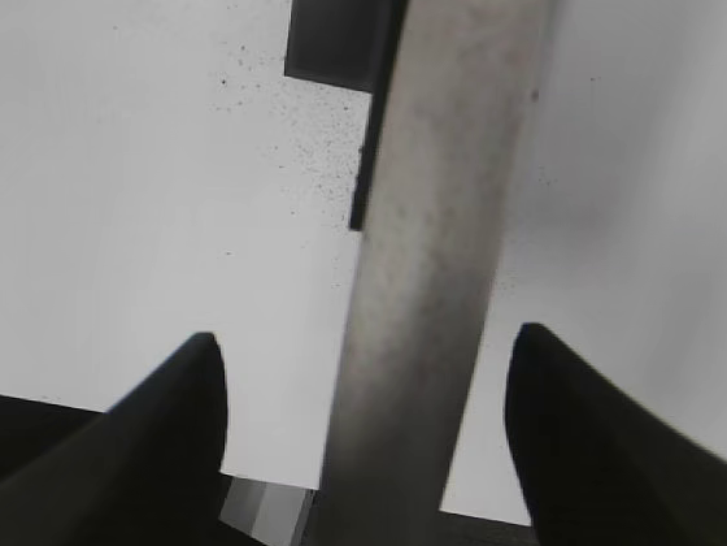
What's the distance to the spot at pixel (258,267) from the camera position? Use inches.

9.7 inches

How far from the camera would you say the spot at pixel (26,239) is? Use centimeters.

24.7 centimeters

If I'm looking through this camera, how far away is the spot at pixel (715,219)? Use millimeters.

229 millimeters

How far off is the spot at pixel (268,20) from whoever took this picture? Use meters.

0.205 meters

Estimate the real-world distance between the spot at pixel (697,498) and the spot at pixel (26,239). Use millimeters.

244 millimeters

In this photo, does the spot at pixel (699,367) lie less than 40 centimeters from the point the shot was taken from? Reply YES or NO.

YES

